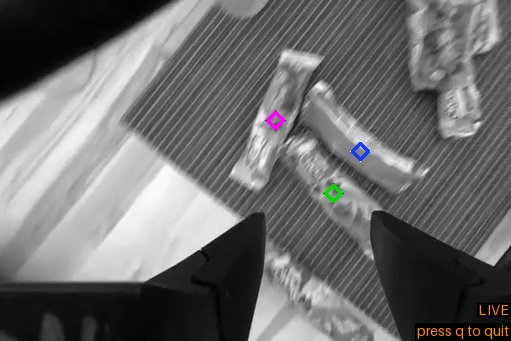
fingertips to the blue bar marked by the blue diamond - 186 millimeters
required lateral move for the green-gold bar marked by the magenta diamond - Left
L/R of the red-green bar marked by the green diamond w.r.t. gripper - Right
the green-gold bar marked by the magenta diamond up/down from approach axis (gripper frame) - 6 millimeters up
